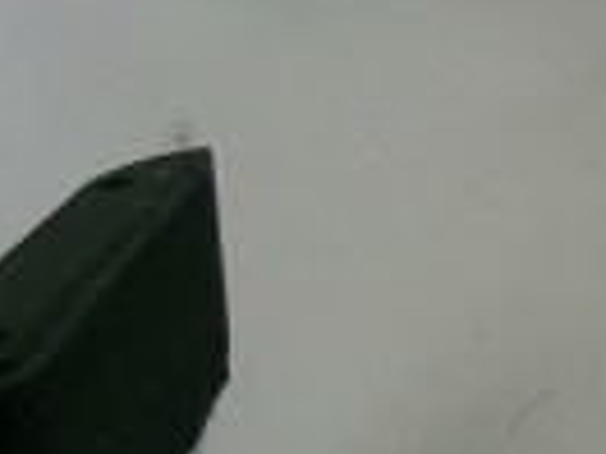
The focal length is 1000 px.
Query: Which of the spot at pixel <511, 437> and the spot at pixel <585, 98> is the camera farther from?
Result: spot at pixel <585, 98>
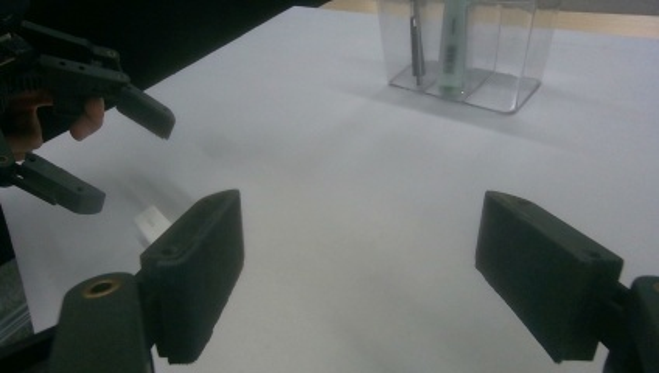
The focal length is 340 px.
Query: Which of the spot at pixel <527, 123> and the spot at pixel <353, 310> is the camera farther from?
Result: spot at pixel <527, 123>
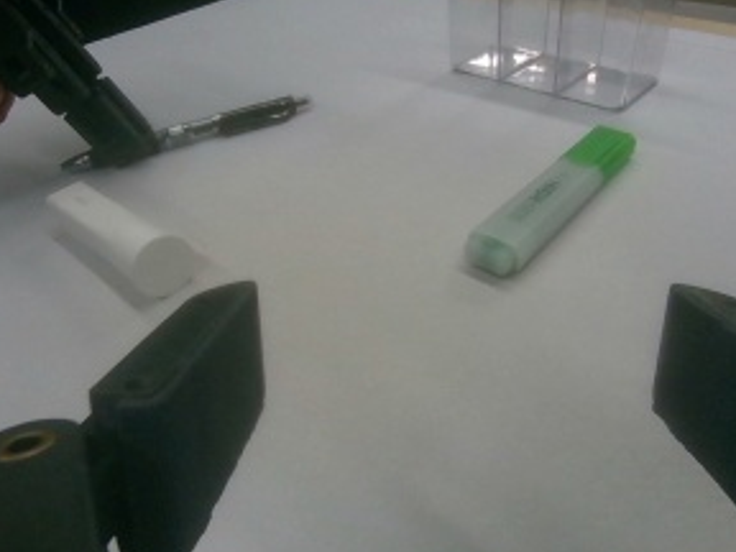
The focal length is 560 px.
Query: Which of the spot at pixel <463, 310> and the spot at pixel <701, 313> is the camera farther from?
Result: spot at pixel <463, 310>
